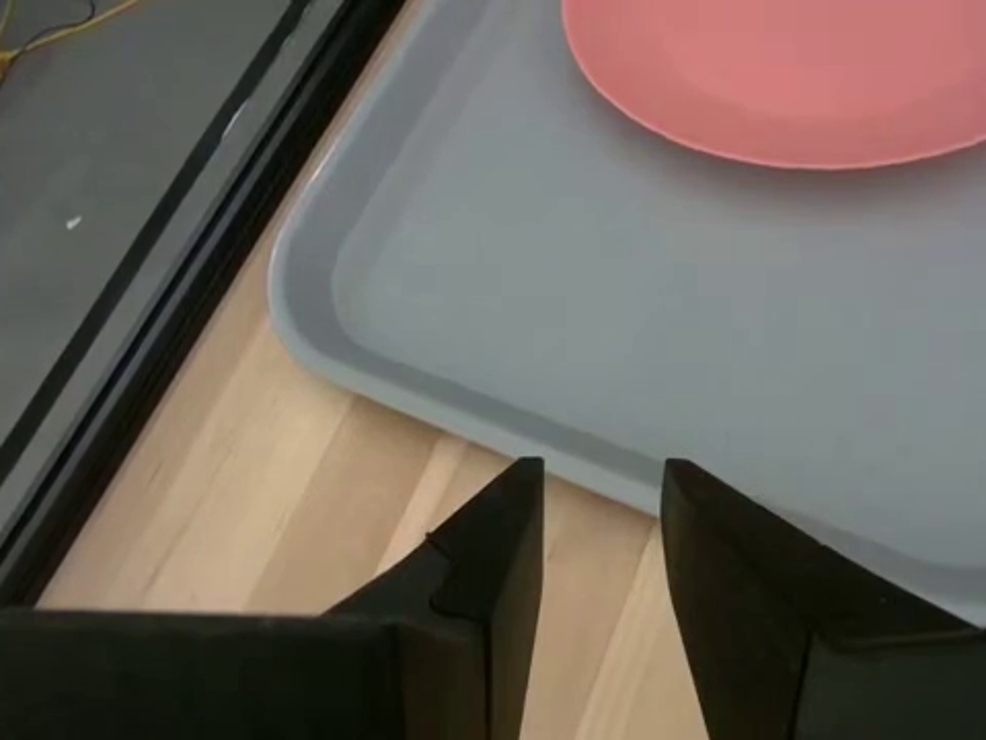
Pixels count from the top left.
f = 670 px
<question>From the middle of the image, which direction, right or left, should a sideways sweep go so that it meets the plate near <783, 83> on its way to the border?</question>
<answer>right</answer>
<question>If the image were flipped top to bottom before planning, on which side, left or right, would the tray near <892, 338> appear?</question>
<answer>right</answer>
<question>If the tray near <892, 338> were slid sideways to the nearer side edge of the photo, which edge would it reach, left or right?</question>
<answer>right</answer>
